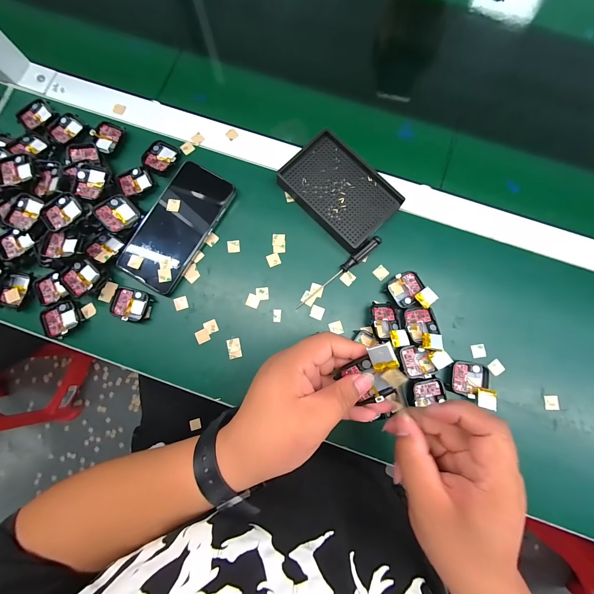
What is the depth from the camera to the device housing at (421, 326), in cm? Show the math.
Edge pixels: (406, 309), (421, 344)
Physical size across the line of sight ≈ 4.5 cm
Size in pixels = sqrt((421 - 406)^2 + (344 - 309)^2) = 38 px
Focal length ≈ 270 px
Distance = focal length * physical size / size in pixels = 270 * 4.5 / 38 = 32.0 cm
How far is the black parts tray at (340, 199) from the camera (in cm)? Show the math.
Edge pixels: (299, 151), (379, 228)
Physical size across the line of sight ≈ 14.1 cm
Size in pixels = sqrt((379 - 299)^2 + (228 - 151)^2) = 111 px
Distance = focal length * physical size / size in pixels = 270 * 14.1 / 111 = 34.3 cm
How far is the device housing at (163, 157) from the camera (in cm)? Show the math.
Edge pixels: (146, 150), (174, 164)
Physical size across the line of sight ≈ 4.0 cm
Size in pixels = sqrt((174 - 146)^2 + (164 - 150)^2) = 31 px
Distance = focal length * physical size / size in pixels = 270 * 4.0 / 31 = 34.8 cm
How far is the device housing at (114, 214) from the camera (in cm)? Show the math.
Edge pixels: (104, 200), (130, 228)
Physical size across the line of sight ≈ 4.6 cm
Size in pixels = sqrt((130 - 104)^2 + (228 - 200)^2) = 38 px
Distance = focal length * physical size / size in pixels = 270 * 4.6 / 38 = 32.7 cm
